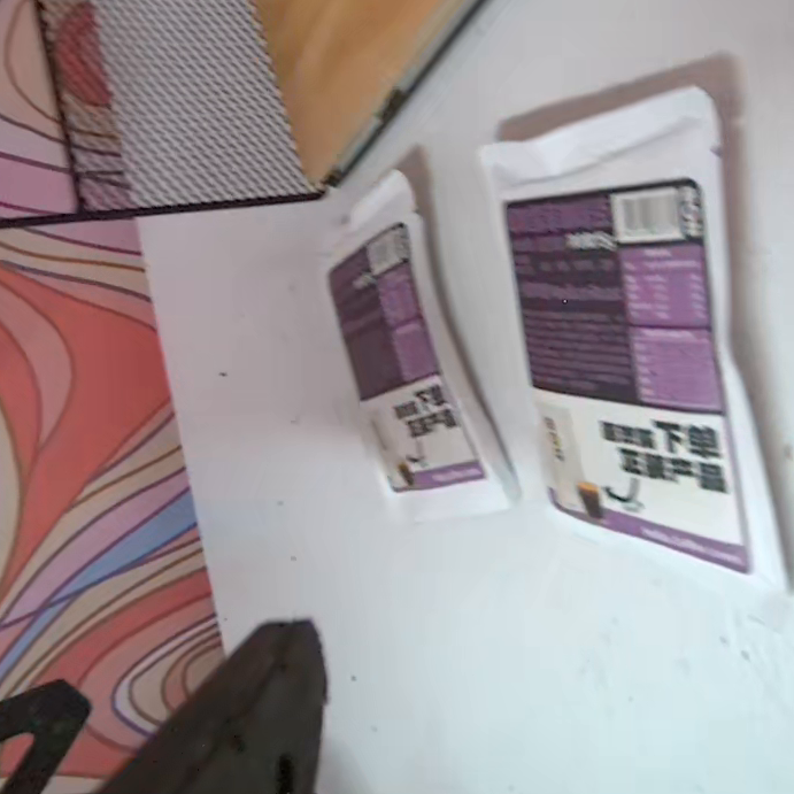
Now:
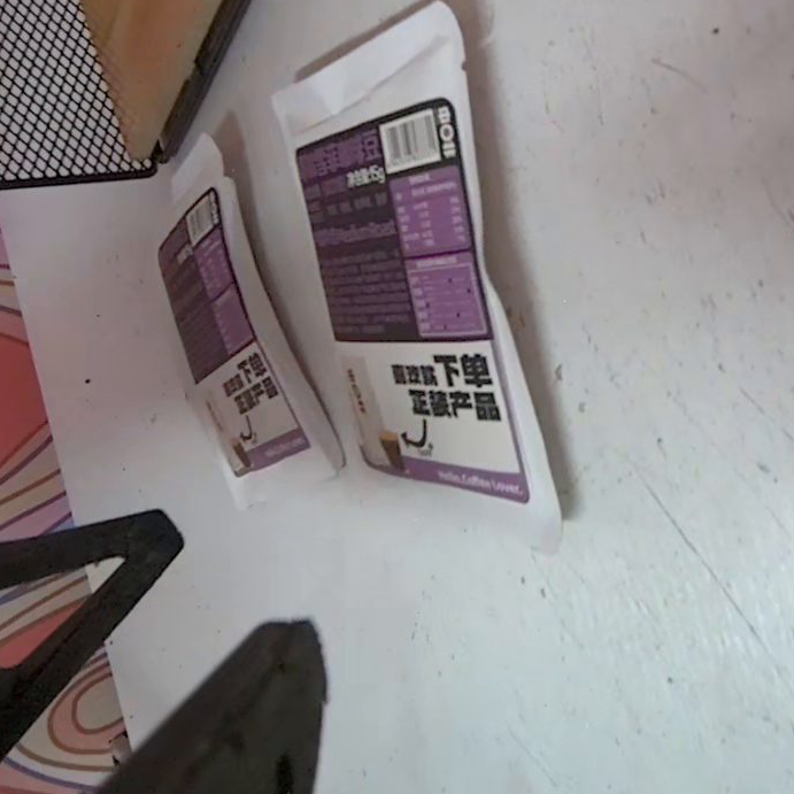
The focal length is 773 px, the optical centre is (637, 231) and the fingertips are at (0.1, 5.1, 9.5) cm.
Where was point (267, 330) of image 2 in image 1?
[448, 363]
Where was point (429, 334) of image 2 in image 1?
[650, 400]
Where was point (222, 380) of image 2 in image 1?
[393, 404]
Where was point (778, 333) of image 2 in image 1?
out of view
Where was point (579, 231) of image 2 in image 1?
out of view
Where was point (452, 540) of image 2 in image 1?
[642, 591]
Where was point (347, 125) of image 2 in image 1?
[572, 189]
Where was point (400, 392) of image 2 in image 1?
[608, 448]
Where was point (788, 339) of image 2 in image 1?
out of view
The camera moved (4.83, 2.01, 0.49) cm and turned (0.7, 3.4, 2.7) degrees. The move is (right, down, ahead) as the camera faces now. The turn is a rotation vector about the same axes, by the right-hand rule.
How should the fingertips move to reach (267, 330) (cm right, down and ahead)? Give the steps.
In image 1: (448, 363)
Lens distortion: small
With the camera's turn undone = (448, 363) rotated by (-0.7, -3.4, -2.7) degrees = (405, 385)
Disparity in x = 405 − 267 = 138 px
Pixels from centre = 405 − 637 = -232 px
Depth = (focal length × move right − pixels from centre × move ahead) / disparity = (773 × 4.83 − (-232) × 0.49) / 138 = (3733.59 − (-113.68)) / 138 = 3847.27 / 138 = 27.9 cm
Right of the camera ≈ -13.3 cm
Down from the camera ≈ 3.3 cm
Offset = (right, down, depth) − fingertips = (-13.3, 3.3, 27.9) − (0.1, 5.1, 9.5) = (-13.4, -1.8, 18.4) cm
Would the fingertips close on that exact spot? no
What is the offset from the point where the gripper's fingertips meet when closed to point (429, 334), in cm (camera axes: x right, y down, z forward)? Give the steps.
In image 1: (650, 400)
Lens distortion: small
With the camera's turn undone = (650, 400) rotated by (-0.7, -3.4, -2.7) degrees = (612, 410)
Disparity in x = 612 − 429 = 183 px
Pixels from centre = 612 − 637 = -25 px
Depth = (focal length × move right − pixels from centre × move ahead) / disparity = (773 × 4.83 − (-25) × 0.49) / 183 = (3733.59 − (-12.25)) / 183 = 3745.84 / 183 = 20.5 cm
Right of the camera ≈ -5.5 cm
Down from the camera ≈ 2.5 cm
Offset = (right, down, depth) − fingertips = (-5.5, 2.5, 20.5) − (0.1, 5.1, 9.5) = (-5.6, -2.6, 11.0) cm
Would the fingertips close on that exact spot? no
